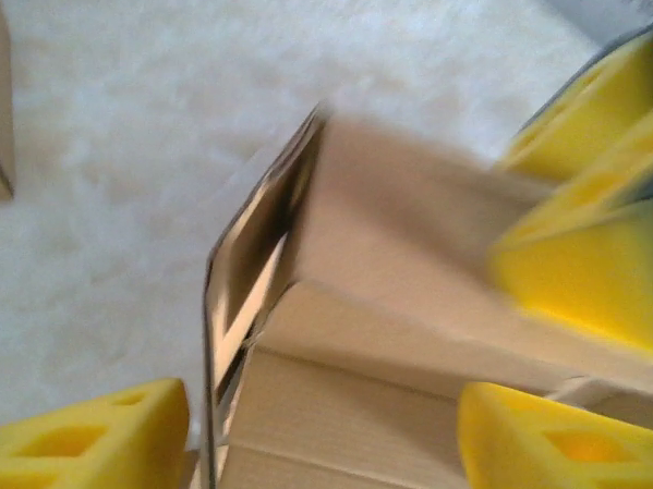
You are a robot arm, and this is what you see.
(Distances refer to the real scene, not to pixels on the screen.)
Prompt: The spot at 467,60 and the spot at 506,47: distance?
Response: Close to 76 mm.

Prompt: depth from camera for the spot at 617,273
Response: About 76 mm.

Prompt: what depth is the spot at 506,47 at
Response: 481 mm, roughly.

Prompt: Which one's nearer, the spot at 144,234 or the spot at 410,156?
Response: The closer one is the spot at 410,156.

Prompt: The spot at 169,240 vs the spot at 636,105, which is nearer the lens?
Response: Looks like the spot at 636,105.

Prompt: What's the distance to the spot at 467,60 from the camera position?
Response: 442 mm, roughly.

